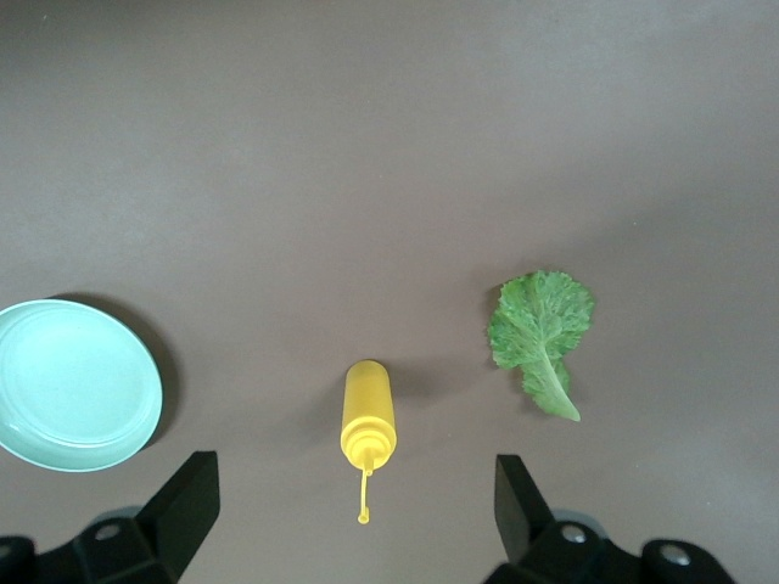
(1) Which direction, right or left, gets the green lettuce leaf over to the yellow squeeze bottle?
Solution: left
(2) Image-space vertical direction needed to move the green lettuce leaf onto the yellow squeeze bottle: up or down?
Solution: down
